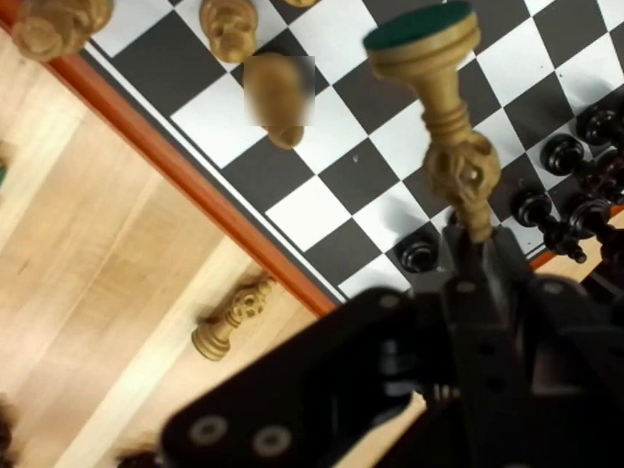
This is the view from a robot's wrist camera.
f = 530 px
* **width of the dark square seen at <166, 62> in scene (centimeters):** 4.1
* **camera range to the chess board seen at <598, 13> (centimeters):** 32.5
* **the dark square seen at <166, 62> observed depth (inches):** 10.7
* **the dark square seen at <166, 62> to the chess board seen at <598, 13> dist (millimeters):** 251
